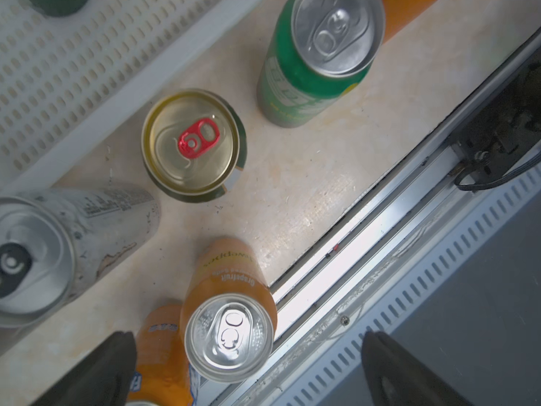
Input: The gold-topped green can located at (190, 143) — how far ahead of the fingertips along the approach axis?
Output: 0.071 metres.
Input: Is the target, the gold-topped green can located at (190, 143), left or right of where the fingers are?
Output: Left.
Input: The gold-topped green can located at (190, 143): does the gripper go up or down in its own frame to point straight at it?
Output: Up.
